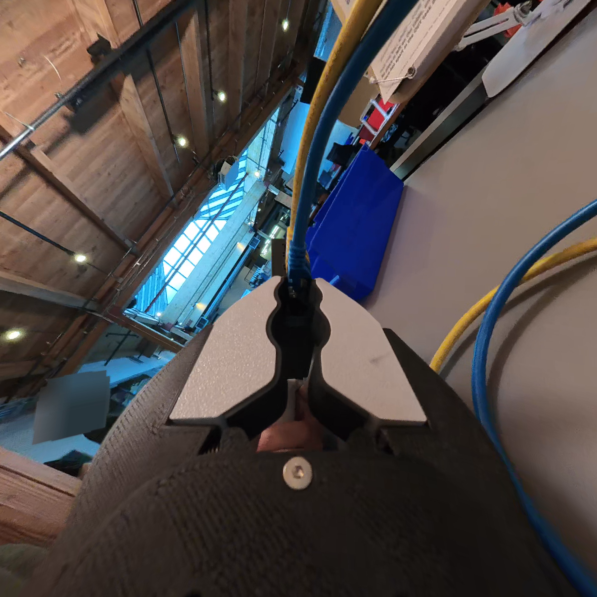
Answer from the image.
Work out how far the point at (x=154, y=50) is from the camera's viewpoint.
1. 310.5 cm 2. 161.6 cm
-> 1. 310.5 cm
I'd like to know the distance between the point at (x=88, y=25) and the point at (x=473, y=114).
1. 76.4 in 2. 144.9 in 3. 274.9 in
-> 2. 144.9 in
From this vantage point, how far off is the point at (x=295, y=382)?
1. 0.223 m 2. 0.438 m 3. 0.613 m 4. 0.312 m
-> 1. 0.223 m
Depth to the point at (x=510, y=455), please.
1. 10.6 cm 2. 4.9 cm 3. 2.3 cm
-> 1. 10.6 cm
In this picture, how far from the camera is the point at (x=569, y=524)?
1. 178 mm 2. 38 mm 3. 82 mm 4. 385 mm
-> 3. 82 mm
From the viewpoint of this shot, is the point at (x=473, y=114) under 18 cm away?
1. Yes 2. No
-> 2. No
